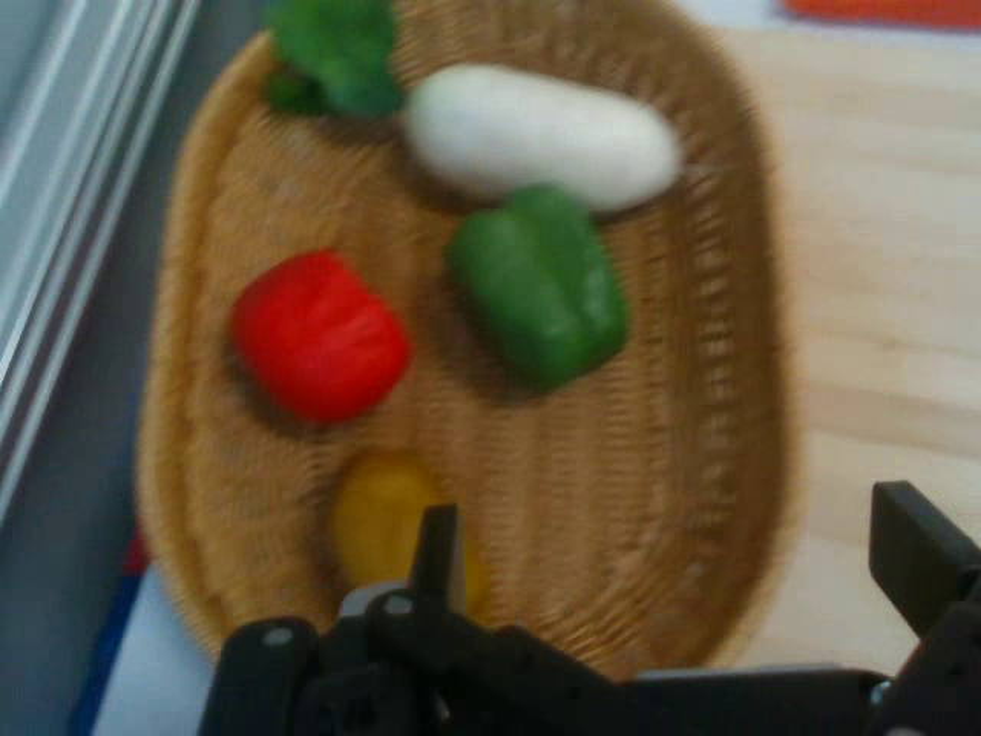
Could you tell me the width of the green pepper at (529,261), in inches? 2.4 in.
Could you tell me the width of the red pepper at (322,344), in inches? 2.9 in.
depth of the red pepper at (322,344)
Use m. 0.388 m.
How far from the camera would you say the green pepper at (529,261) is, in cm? 39.2 cm.
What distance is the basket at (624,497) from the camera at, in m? 0.421 m.
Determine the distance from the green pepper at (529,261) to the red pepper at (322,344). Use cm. 9.4 cm.
